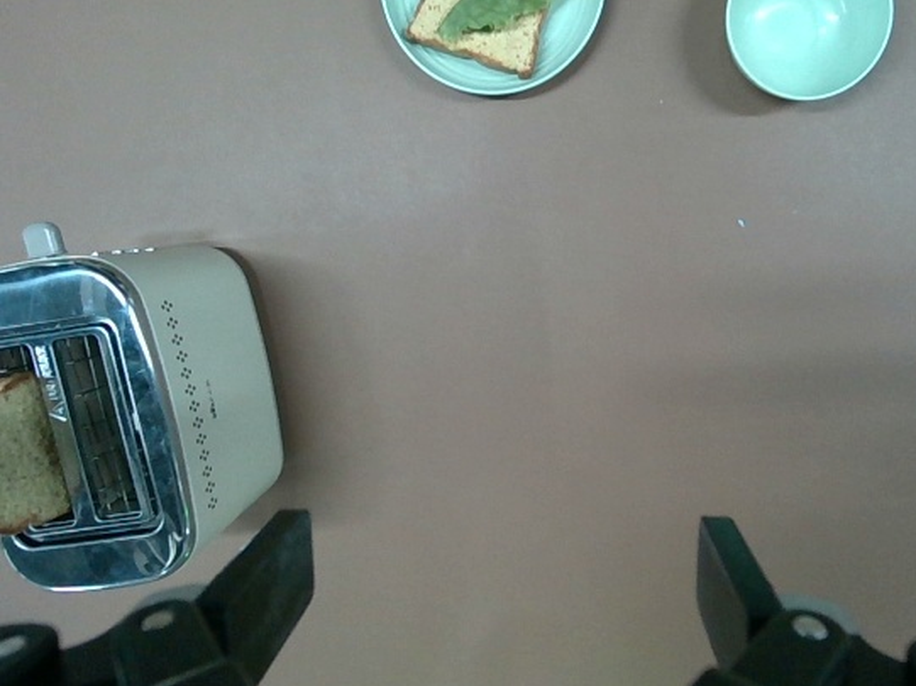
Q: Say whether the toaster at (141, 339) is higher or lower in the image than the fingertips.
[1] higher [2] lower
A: 1
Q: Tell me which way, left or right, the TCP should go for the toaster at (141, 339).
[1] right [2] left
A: 2
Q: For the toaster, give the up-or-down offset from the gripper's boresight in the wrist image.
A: Up: 1.0 cm.
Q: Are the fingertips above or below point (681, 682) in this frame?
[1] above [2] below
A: 1
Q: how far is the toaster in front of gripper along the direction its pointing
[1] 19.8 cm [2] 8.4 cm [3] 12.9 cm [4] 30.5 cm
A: 4
